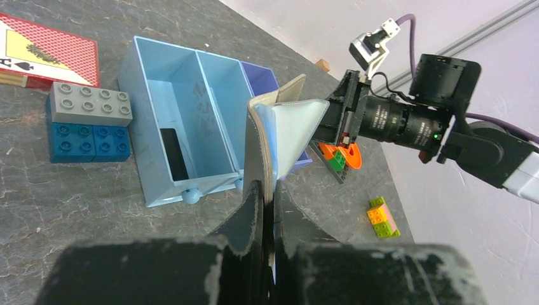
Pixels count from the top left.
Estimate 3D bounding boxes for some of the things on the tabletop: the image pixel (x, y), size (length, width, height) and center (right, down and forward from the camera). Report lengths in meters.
1. blue toy brick: [68, 143]; [0.034, 0.032, 0.026]; [-0.186, -0.006, 0.256] m
2. blue toy brick: [112, 144]; [0.032, 0.031, 0.024]; [-0.164, -0.007, 0.282] m

